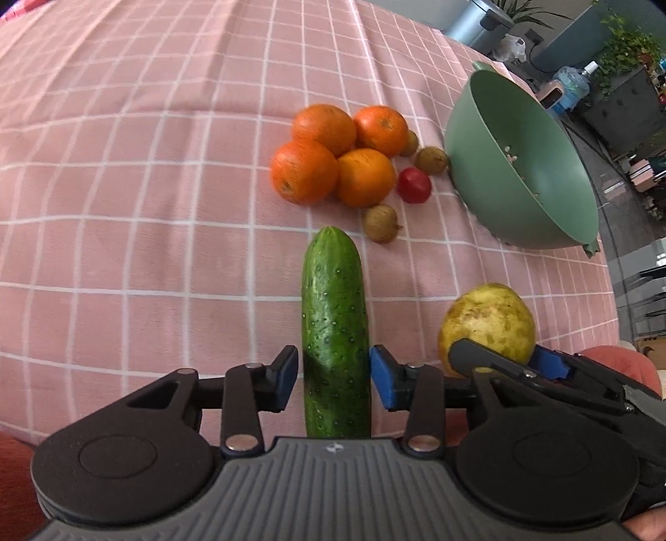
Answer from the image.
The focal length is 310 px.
(1) If you measured straight from the point at [275, 428] to the point at [560, 320] with a ruler, what would you get?
Solution: ~32.0 centimetres
(2) Of the point at [194, 223] and the point at [472, 392], which has the smaller depth?
Solution: the point at [472, 392]
(3) What's the z-distance of the point at [155, 119] from the camera?
Solution: ~18.0 centimetres
(4) Work out how far the point at [560, 320] is from the camera's viewpoint.
Solution: ~28.2 centimetres
(5) From the camera's point of view, which is nearer: the point at [275, 428] or the point at [233, 218]?
Solution: the point at [275, 428]
(6) Give me the depth of the point at [468, 166].
Solution: ~22.0 centimetres
(7) Checking: how far is the point at [472, 392] from the point at [194, 223]?
Solution: ~17.0 centimetres
